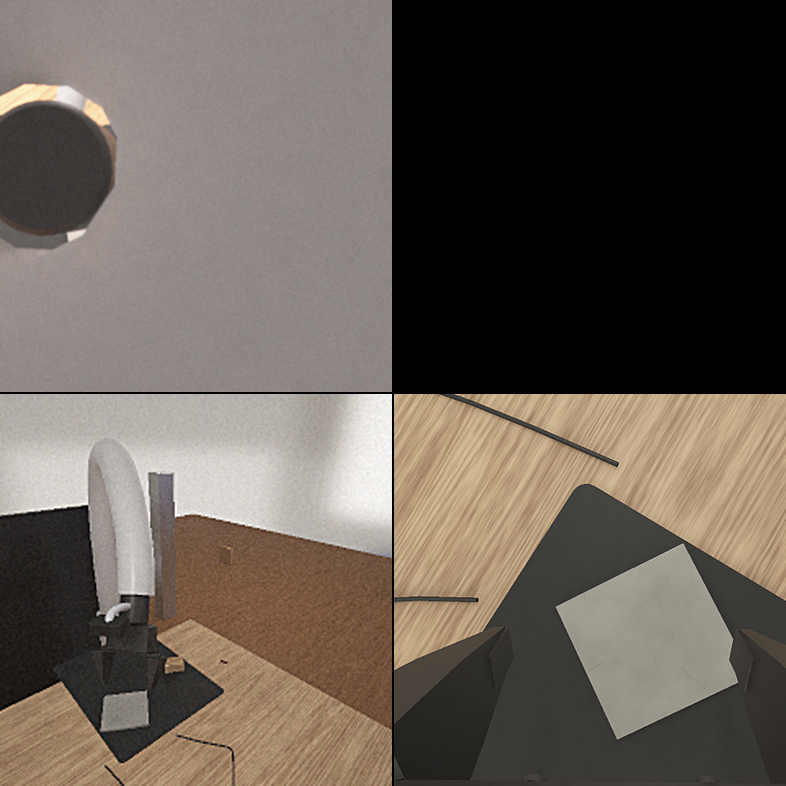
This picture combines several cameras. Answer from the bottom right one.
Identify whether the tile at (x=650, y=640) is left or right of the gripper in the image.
right
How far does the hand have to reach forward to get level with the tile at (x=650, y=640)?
5.3cm
